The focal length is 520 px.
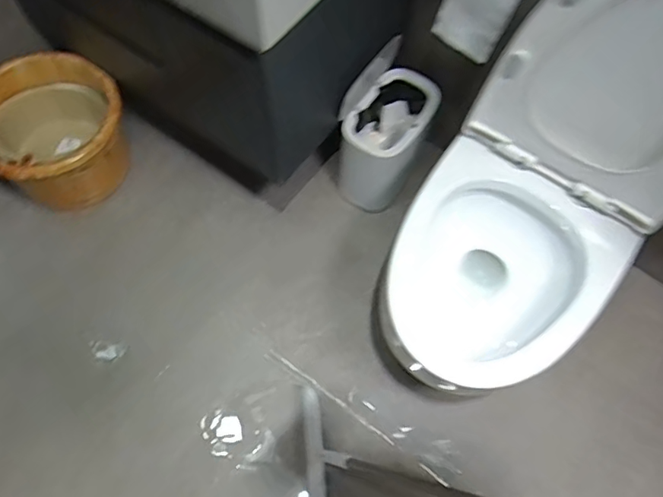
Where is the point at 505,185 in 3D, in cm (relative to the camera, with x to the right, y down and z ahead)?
(37.3, -13.6, 111.8)

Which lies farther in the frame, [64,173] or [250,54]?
[64,173]

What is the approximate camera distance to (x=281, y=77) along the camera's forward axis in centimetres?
92.2

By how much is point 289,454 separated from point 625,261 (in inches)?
33.77

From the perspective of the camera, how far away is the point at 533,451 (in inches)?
54.39

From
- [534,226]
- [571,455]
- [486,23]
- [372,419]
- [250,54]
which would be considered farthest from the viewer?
[571,455]

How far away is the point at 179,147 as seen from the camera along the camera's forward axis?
1541mm

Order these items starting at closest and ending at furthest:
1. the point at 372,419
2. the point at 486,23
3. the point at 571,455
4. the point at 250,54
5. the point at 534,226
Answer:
the point at 250,54, the point at 486,23, the point at 534,226, the point at 372,419, the point at 571,455

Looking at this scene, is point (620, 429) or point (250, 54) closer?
point (250, 54)

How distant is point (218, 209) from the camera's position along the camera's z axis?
143.0 centimetres

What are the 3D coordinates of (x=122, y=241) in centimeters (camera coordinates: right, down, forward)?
(-53.4, -1.8, 134.0)

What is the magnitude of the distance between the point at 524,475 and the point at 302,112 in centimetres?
109.3

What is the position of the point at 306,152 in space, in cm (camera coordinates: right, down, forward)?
(-5.7, -22.2, 120.9)

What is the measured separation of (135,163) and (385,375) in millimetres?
888

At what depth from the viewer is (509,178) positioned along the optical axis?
1.11 meters

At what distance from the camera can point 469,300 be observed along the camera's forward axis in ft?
4.28

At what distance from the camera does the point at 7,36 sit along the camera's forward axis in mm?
1318

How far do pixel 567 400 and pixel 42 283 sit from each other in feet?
4.99

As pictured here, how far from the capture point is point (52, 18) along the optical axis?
1265mm

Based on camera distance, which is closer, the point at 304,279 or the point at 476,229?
the point at 476,229

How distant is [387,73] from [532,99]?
1.539 ft

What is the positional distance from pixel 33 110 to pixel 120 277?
51.6cm

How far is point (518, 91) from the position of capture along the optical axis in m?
0.96
